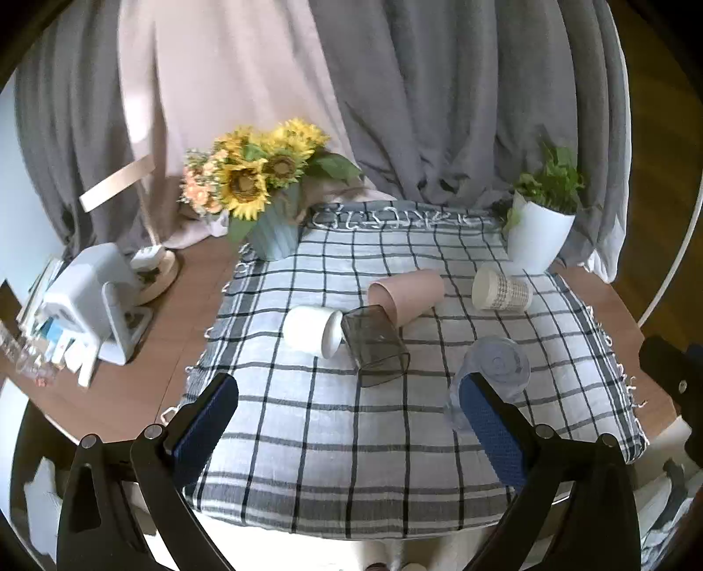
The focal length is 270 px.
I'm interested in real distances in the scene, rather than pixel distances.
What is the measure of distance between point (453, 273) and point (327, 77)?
0.503 meters

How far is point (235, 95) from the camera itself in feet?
1.333

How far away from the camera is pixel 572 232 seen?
464 millimetres

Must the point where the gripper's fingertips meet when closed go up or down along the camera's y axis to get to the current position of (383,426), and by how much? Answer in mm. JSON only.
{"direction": "down", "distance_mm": 117}

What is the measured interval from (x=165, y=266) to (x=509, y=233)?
775mm

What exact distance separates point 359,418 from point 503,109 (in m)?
0.673

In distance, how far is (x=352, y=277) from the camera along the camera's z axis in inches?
19.42

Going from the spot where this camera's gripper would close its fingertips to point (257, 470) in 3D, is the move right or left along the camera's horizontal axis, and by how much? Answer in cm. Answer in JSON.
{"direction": "left", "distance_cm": 10.5}

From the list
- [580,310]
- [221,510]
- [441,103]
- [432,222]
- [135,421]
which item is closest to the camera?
[221,510]

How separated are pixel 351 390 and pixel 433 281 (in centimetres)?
19.9

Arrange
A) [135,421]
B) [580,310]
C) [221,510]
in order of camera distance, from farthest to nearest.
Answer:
[580,310] > [135,421] > [221,510]

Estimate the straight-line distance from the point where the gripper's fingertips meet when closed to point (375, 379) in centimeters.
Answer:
22.5

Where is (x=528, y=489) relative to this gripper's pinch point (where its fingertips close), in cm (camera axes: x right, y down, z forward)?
(4.6, 1.3, -8.7)

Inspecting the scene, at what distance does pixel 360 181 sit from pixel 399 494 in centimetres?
62.1

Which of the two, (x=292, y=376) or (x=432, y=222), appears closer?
(x=292, y=376)

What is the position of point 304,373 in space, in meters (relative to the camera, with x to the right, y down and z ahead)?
(-0.060, 0.102, 0.353)

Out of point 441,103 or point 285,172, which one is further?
point 441,103

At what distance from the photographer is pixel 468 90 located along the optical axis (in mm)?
364

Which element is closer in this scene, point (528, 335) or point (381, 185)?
point (528, 335)

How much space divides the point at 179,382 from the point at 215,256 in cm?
34.1

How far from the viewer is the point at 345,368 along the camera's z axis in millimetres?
356

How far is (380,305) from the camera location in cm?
36.8

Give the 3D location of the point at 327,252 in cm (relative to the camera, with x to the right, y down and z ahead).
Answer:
(-4.4, -9.4, 55.3)

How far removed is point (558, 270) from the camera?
0.489m

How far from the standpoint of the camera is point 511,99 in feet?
1.264

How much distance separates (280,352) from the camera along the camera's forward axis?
37.9 cm

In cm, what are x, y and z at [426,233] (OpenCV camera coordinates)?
(18.0, -14.9, 59.3)
